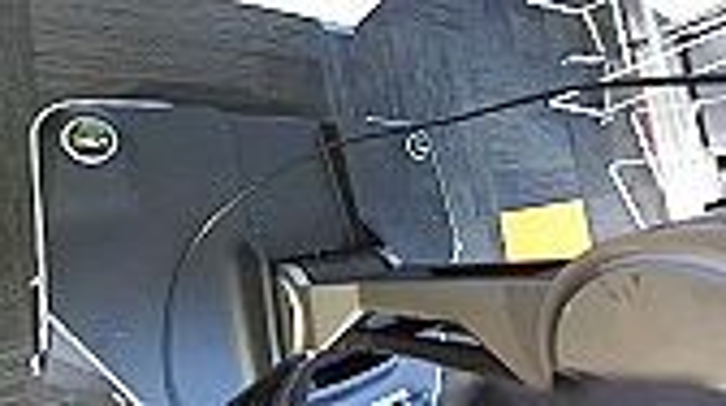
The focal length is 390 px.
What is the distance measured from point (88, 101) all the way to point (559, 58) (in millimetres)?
1997

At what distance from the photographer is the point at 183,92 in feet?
2.643

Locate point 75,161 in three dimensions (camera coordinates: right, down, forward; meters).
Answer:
(-0.328, -0.060, 0.447)

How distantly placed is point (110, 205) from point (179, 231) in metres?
0.083

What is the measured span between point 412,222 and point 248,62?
53.8 centimetres

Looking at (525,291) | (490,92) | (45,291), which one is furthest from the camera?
(490,92)

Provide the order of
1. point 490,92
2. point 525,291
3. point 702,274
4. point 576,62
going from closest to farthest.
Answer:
point 702,274 → point 525,291 → point 490,92 → point 576,62

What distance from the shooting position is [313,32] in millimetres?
1024

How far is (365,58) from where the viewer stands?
3.676ft

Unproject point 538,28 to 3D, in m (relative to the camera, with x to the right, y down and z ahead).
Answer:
(0.830, -0.856, 1.778)

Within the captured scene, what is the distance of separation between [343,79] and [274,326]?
76.5 cm

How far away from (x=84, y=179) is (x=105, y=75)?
38.2 centimetres

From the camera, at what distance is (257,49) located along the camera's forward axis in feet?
3.019

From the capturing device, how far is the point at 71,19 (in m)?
0.700

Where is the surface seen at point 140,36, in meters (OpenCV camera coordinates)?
(-0.434, -0.353, 0.769)

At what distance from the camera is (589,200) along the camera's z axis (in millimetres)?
1774

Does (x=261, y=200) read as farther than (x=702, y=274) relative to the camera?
Yes

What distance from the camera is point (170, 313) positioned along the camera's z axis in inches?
18.55

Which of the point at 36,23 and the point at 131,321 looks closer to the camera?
the point at 131,321

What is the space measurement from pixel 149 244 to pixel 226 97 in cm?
48.6

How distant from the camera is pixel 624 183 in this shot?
2.029 m

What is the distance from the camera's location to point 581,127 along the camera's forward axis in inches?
72.91
